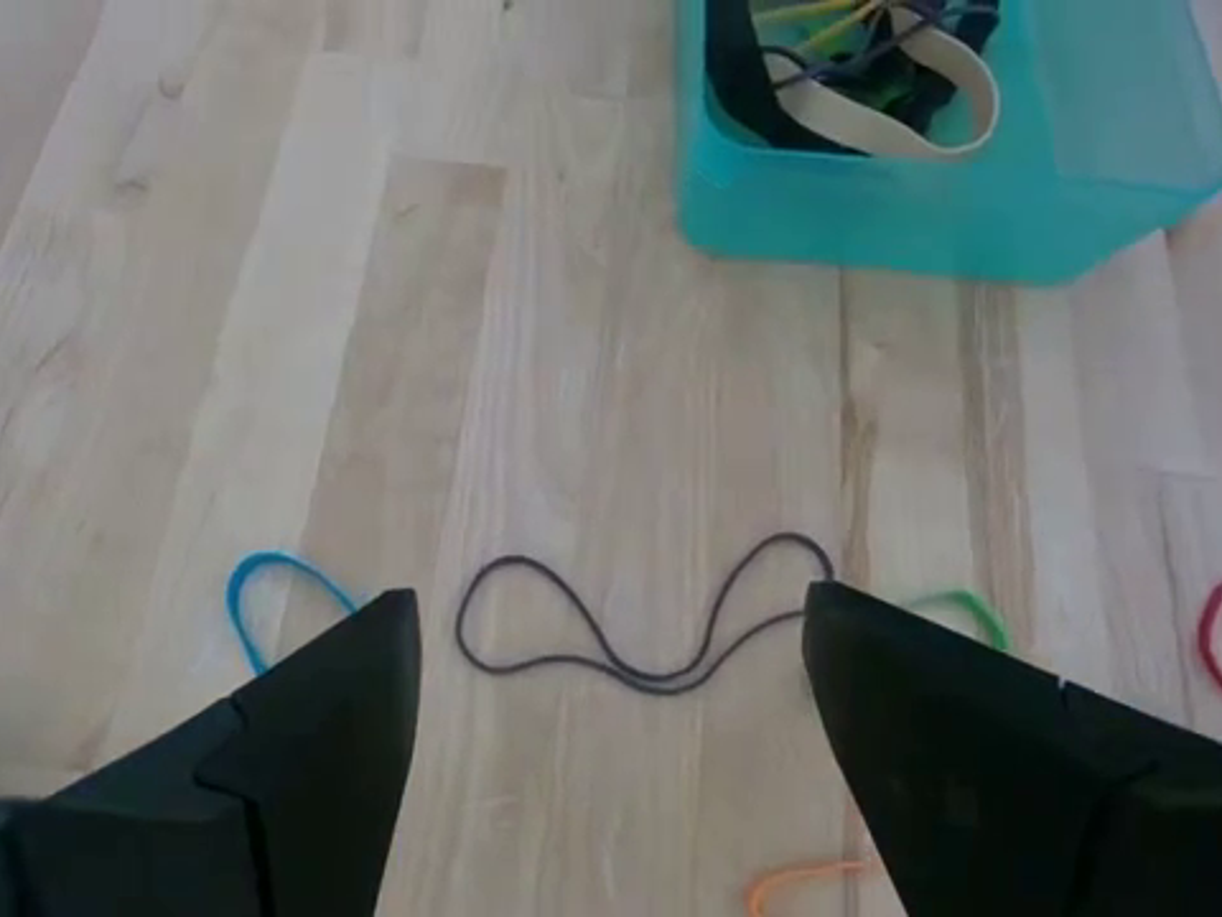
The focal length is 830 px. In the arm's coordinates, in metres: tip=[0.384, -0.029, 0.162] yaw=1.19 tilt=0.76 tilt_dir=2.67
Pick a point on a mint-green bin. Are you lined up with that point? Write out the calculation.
Mint-green bin: pixel (1111, 154)
Going straight down, the gripper lands at: (519, 731)
Error right in the picture ≈ 0.231 m
Error up in the picture ≈ 0.215 m
Picture right, in the arm's axes = (cos(yaw), sin(yaw)) = (cos(1.19), sin(1.19)) = (0.372, 0.928)
Picture up, in the arm's axes = (-sin(yaw), cos(yaw)) = (-0.928, 0.372)
Move = error right · picture right + error up · picture up = 0.231 · (0.372, 0.928) + 0.215 · (-0.928, 0.372) = (-0.114, 0.294) m
Goal = tip + move = (0.384, -0.029) + (-0.114, 0.294) = (0.270, 0.265) m
Length of the move = √((-0.114)² + 0.294²) = 0.315 m
Lined up (within 0.02 m)? 0.315 ≥ 0.02, so no
